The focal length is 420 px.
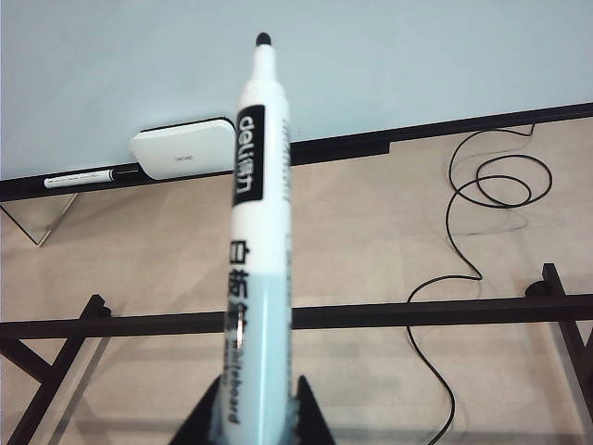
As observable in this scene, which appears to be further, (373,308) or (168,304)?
(168,304)

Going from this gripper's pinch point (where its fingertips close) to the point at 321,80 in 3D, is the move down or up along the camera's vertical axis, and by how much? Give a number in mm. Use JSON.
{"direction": "up", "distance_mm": 181}

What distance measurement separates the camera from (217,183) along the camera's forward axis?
172.4 cm

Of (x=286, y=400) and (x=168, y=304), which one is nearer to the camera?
(x=286, y=400)

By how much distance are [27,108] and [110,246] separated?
1.181 metres

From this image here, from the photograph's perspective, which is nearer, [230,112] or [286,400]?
[286,400]

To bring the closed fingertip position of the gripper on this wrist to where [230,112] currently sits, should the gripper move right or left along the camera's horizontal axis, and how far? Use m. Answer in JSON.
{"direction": "left", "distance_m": 0.071}

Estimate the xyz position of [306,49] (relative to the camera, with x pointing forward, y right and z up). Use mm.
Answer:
(412, 4, 167)

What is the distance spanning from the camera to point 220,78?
0.445 meters

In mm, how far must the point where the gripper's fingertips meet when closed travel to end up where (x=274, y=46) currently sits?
381

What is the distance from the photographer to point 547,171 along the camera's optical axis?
4.262 ft

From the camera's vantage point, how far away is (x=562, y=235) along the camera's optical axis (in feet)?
3.676

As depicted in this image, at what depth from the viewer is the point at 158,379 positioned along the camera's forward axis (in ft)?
3.654

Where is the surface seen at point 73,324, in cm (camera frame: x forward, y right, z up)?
(87.4, -47.1, -21.4)

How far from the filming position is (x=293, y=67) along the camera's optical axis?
42.6cm

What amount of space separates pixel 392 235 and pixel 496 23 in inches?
36.57

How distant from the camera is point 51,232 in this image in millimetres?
1768

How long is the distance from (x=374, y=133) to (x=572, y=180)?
106.0 cm

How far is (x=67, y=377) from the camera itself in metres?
1.192

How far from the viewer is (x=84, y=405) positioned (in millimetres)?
1111

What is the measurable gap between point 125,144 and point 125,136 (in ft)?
0.038

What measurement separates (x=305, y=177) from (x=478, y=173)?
60.4cm

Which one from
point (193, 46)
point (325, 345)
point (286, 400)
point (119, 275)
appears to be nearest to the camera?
point (286, 400)

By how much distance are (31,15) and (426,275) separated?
3.289 ft

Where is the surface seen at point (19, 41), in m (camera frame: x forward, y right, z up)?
(0.445, -0.298, 0.190)

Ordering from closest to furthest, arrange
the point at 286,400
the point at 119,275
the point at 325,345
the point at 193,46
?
the point at 286,400, the point at 193,46, the point at 325,345, the point at 119,275

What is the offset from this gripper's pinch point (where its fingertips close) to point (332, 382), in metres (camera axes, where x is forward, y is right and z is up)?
(0.889, 0.080, -0.339)
